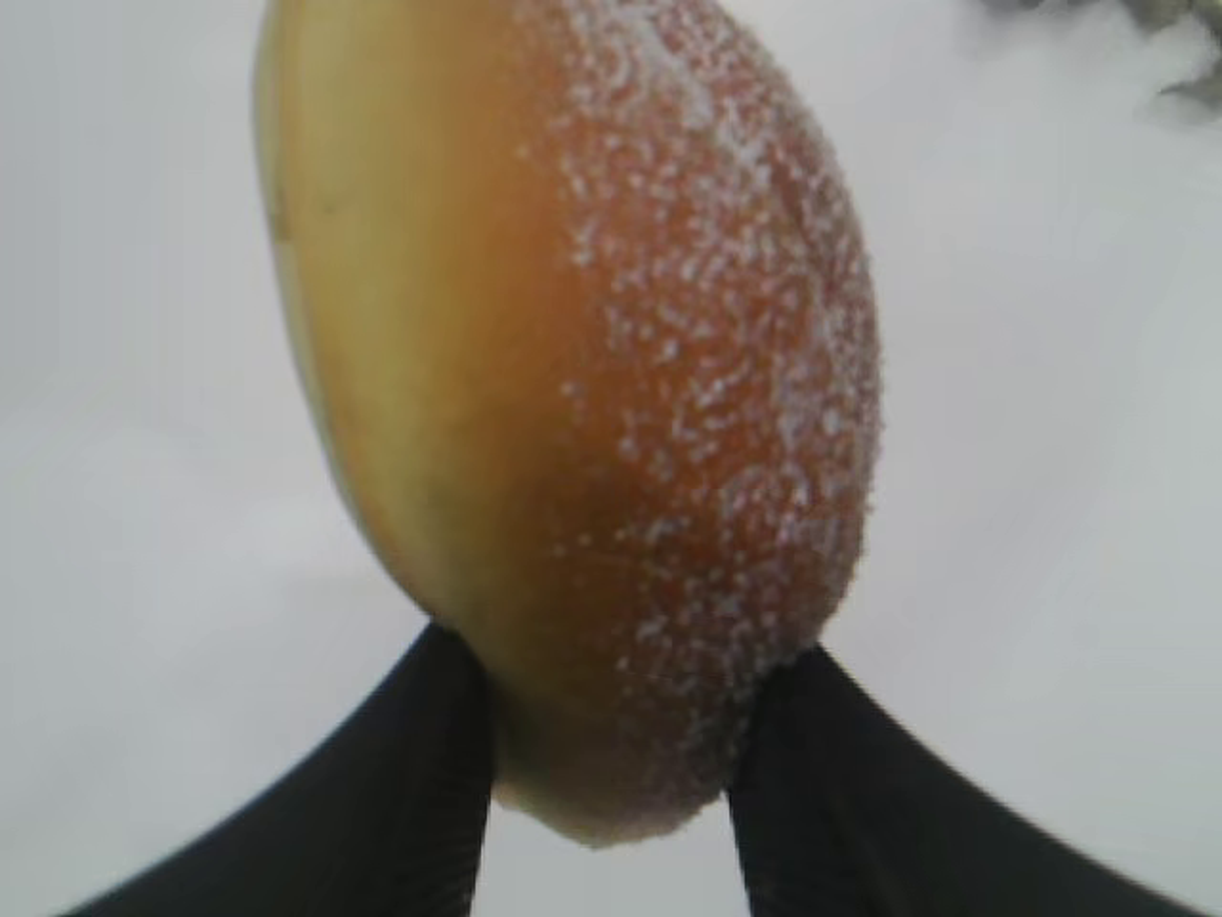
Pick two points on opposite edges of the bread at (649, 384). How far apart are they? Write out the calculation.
Physical size ≈ 5.5 cm
Opposite edges: (327, 443), (877, 343)
Size in the image = √((877 - 327)² + (443 - 343)²) = 559 px
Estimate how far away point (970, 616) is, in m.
0.203
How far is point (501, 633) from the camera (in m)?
0.093
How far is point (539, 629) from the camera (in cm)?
9.0
